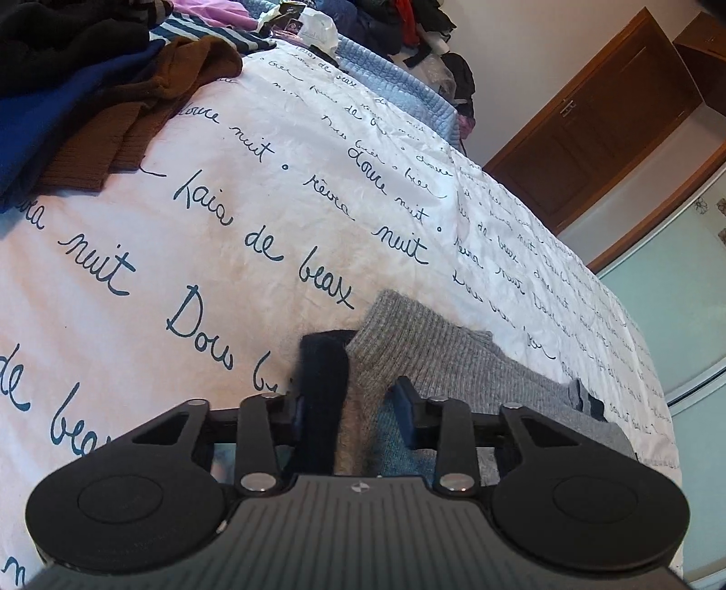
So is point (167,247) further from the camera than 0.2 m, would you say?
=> No.
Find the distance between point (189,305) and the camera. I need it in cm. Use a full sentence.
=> The camera sees point (189,305) at a depth of 13.3 cm.
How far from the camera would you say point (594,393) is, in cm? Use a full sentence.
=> From the lens, point (594,393) is about 32.7 cm away.
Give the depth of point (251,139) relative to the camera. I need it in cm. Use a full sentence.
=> From the lens, point (251,139) is about 20.5 cm away.
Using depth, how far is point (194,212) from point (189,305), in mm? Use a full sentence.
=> The real-world distance between point (194,212) and point (189,305) is approximately 54 mm.
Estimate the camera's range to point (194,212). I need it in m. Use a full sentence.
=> Seen from the camera, point (194,212) lies at a depth of 0.155 m.
